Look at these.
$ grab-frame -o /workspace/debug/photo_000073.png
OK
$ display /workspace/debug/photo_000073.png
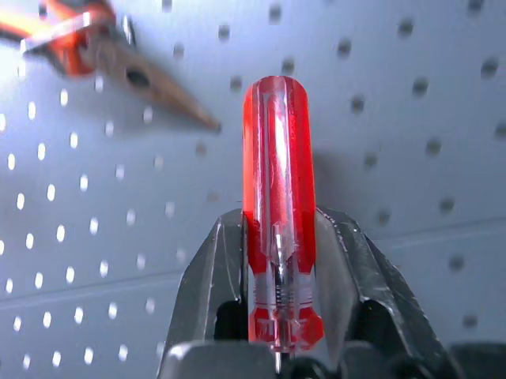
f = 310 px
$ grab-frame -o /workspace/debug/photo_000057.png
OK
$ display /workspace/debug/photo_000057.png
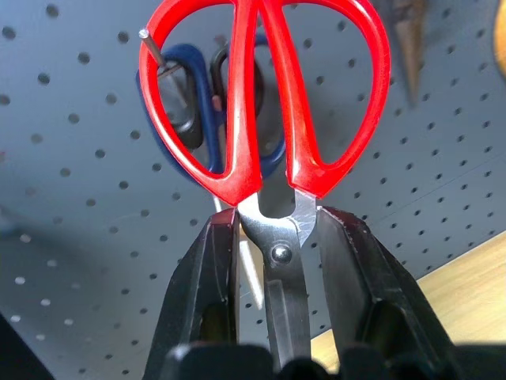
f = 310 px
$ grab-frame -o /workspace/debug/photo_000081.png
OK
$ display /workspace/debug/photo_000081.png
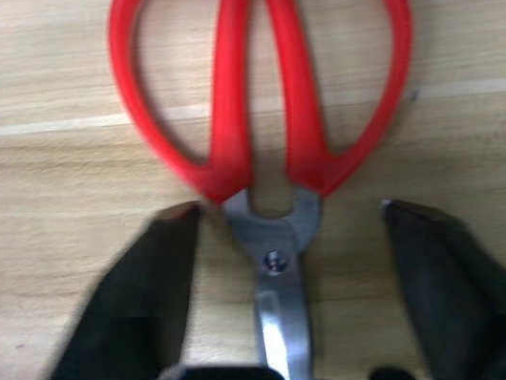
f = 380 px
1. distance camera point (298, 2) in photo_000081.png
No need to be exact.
Approx. 11cm
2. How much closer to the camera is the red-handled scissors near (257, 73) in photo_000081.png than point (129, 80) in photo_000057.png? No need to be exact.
6cm
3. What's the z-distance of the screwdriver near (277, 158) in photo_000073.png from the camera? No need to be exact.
Approx. 10cm
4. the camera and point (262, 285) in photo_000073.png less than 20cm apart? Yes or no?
Yes
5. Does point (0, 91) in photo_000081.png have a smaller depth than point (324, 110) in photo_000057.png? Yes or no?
Yes
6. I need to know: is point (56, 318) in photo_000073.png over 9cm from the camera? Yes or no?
Yes
